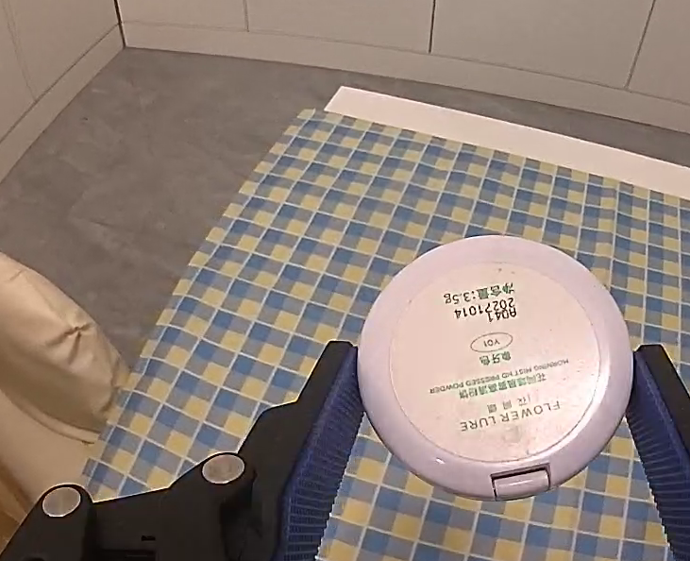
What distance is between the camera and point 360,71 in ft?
4.495

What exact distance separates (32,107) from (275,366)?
4.051 feet

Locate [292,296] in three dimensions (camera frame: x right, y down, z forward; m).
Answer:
(-0.038, 0.011, 0.417)

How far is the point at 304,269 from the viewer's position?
0.431 m

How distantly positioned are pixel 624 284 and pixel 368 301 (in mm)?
195

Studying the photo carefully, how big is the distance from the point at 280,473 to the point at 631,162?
0.506 m

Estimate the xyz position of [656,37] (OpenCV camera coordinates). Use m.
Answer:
(0.660, -0.527, 1.041)

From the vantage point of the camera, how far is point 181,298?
0.420 metres

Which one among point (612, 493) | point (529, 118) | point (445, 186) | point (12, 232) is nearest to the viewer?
point (612, 493)

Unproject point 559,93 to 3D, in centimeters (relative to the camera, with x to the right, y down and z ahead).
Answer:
(49.5, -43.8, 124.2)

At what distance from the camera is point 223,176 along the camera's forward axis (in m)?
1.182

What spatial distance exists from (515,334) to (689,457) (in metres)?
0.045

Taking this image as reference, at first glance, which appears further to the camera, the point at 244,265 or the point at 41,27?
the point at 41,27

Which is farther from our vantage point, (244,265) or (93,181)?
(93,181)

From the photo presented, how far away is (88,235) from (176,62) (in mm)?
604

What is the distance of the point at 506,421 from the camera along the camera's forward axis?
10.5cm

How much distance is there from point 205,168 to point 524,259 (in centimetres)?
115.3

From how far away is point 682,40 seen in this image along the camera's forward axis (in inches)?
40.12

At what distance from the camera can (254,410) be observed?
0.366 metres

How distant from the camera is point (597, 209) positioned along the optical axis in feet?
1.484

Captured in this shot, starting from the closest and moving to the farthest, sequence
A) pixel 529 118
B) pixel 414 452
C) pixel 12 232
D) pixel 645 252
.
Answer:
pixel 414 452 < pixel 645 252 < pixel 12 232 < pixel 529 118

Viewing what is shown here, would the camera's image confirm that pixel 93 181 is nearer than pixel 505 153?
No

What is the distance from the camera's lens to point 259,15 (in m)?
1.326
